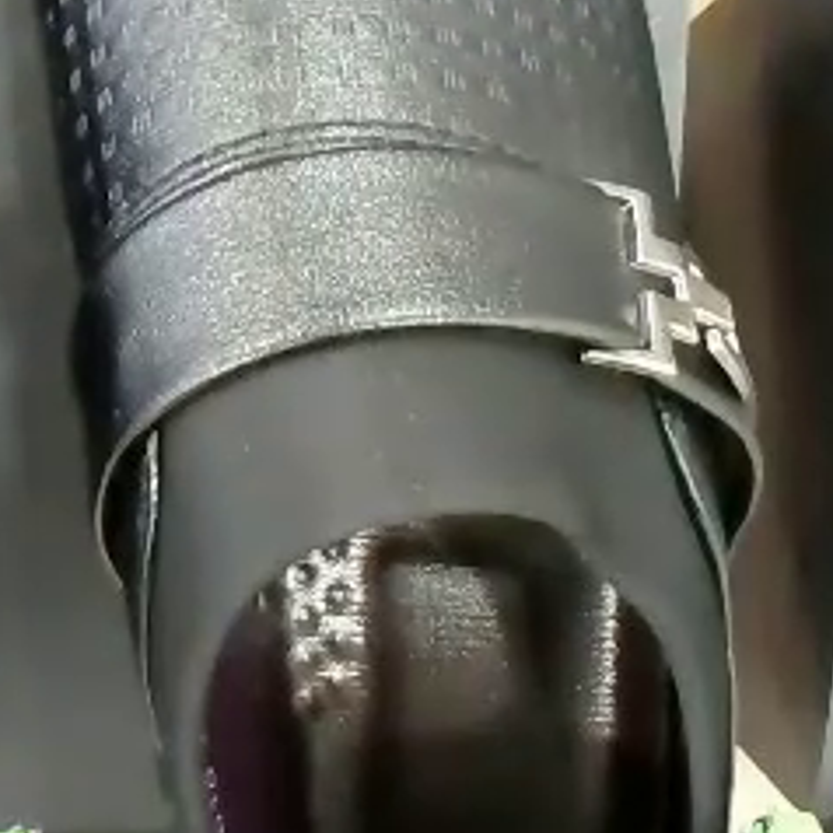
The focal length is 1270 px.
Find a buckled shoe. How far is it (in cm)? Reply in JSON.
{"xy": [390, 355], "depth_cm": 11.6}
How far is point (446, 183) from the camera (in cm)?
12.3
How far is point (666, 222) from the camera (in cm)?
14.1
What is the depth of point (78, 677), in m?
0.226
